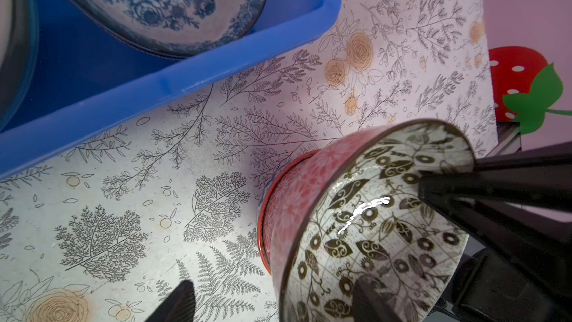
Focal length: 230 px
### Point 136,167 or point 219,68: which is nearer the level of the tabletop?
point 136,167

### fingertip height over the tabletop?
approx. 5.3 inches

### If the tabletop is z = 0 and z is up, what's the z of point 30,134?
approx. 3.9 inches

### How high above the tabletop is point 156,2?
approx. 1.6 inches

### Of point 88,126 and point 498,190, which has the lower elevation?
point 88,126

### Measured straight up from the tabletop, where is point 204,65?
approx. 3.9 inches

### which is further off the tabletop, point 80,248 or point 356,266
point 356,266

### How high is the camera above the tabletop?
approx. 8.4 inches

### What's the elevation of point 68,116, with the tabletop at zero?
approx. 3.9 inches

